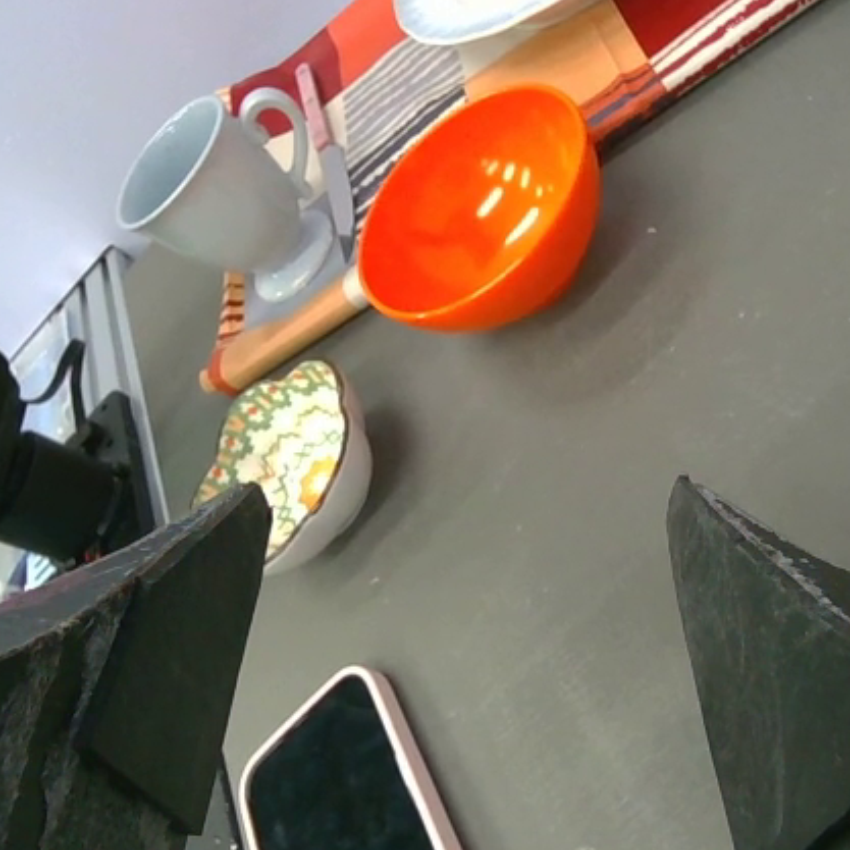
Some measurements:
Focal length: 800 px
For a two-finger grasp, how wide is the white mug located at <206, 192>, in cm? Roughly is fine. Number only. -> 11
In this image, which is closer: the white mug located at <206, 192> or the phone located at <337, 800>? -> phone
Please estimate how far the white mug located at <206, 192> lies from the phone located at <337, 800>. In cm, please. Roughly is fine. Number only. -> 29
